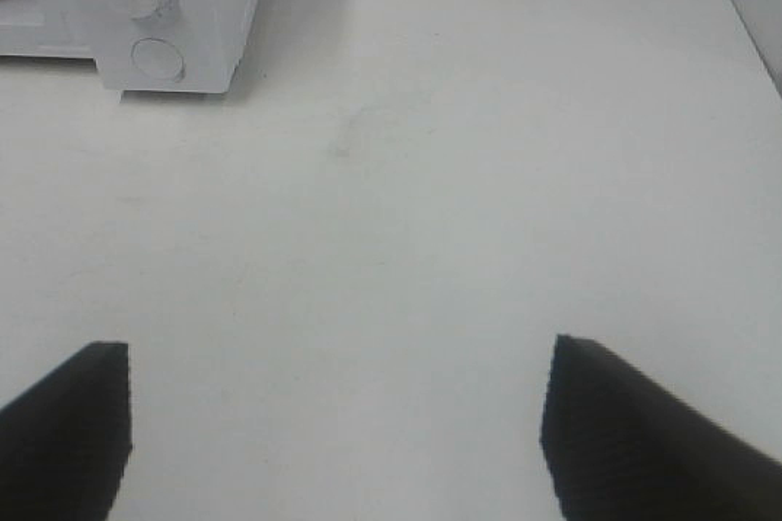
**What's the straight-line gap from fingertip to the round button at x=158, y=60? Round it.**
43 centimetres

